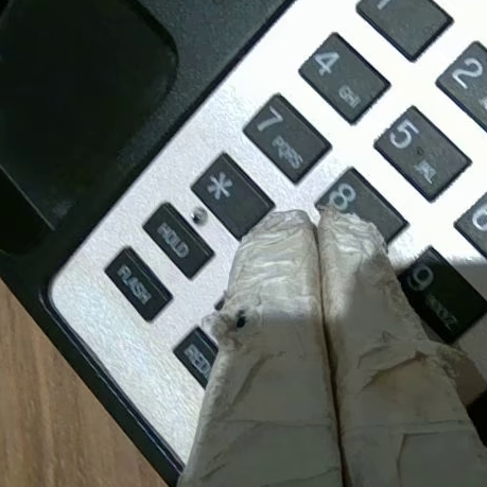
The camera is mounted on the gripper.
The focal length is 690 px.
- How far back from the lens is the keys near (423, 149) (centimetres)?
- 12.1 cm.
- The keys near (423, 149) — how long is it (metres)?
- 0.014 m.
